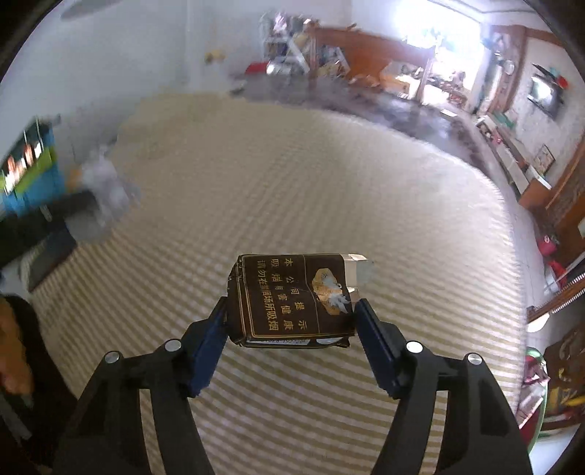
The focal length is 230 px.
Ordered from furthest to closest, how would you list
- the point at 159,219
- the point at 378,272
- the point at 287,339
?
1. the point at 159,219
2. the point at 378,272
3. the point at 287,339

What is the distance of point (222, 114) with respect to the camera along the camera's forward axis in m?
0.38

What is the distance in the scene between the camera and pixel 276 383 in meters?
0.14

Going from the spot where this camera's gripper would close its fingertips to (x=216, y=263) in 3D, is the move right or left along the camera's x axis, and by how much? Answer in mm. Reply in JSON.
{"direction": "left", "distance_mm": 70}

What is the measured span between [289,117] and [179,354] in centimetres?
40.5

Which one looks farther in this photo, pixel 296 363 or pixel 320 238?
pixel 320 238

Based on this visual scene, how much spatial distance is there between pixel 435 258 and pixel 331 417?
0.583ft

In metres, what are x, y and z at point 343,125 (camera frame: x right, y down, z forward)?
(0.088, -0.212, 0.347)

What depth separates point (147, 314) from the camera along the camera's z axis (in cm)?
16.4

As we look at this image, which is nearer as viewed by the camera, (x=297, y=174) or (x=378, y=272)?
(x=378, y=272)

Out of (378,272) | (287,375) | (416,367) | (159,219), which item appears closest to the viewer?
(416,367)

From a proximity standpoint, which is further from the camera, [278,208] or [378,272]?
[278,208]

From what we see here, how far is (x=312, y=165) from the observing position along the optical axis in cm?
27.6

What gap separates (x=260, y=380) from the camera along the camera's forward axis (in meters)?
0.14

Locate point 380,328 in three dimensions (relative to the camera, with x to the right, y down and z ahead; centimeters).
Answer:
(3.6, 3.4, 8.4)

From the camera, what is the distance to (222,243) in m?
0.21

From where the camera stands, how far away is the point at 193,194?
0.804ft

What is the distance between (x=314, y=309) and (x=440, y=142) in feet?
1.47

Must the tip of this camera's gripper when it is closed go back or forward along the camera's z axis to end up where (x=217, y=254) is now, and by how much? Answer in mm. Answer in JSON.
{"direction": "forward", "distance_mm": 71}

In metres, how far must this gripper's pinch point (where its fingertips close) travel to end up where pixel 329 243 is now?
0.10

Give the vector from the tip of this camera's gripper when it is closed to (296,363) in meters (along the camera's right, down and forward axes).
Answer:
(0.001, 0.048, 0.020)

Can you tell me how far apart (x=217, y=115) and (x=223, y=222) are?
0.29m

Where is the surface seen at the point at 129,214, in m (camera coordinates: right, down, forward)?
(-0.210, -0.042, 0.231)

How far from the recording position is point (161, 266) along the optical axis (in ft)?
0.63

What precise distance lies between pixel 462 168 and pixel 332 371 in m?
0.39

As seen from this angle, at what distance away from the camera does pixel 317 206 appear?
0.23m

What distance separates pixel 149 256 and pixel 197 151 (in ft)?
0.61
